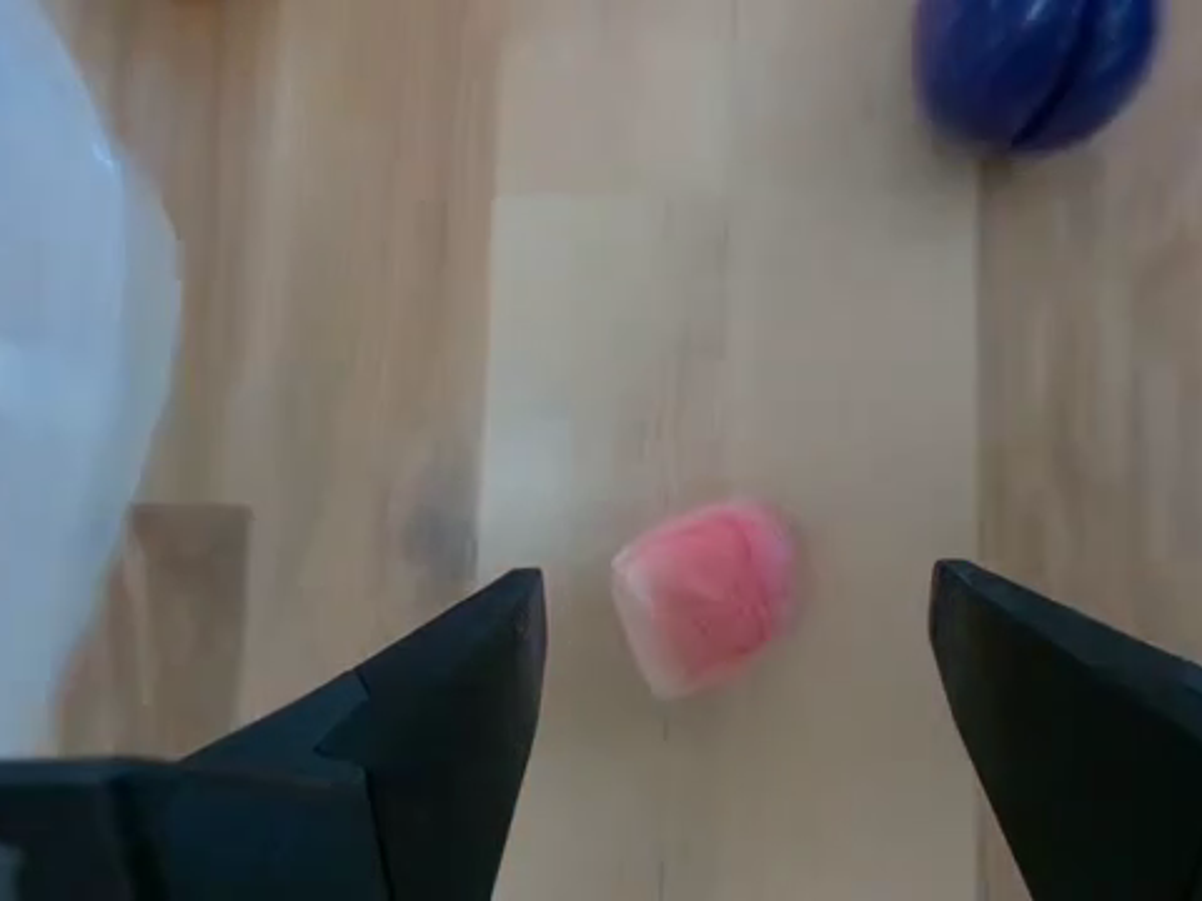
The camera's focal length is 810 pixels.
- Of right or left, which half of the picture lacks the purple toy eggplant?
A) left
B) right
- A
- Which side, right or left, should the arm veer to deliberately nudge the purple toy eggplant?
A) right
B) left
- A
